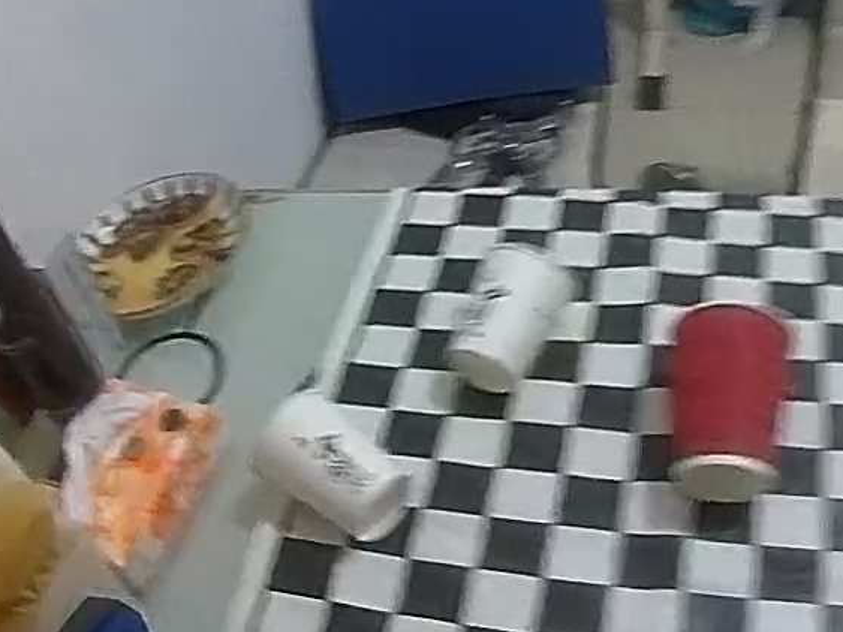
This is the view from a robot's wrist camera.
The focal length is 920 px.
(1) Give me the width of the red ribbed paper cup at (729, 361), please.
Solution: About 7.2 cm.
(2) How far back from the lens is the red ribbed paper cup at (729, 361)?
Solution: About 58.2 cm.
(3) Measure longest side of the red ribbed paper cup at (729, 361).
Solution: About 13.1 cm.
